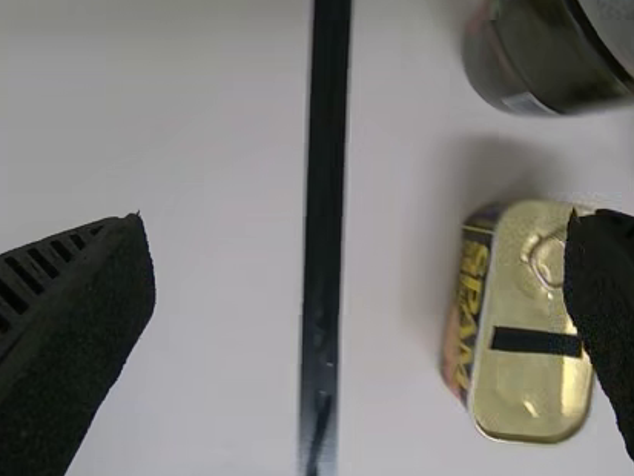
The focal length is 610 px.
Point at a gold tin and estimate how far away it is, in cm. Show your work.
Pixel: (521, 395)
Edges: (517, 203), (517, 441)
Apparent size = 441 − 203 = 238 px
Real size ≈ 9.8 cm
Depth = focal length × real size ÷ apparent size = 610 × 9.8 ÷ 238 = 25.1 cm
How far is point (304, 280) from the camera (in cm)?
27.8
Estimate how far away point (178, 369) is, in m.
0.267
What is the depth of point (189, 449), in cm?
26.8
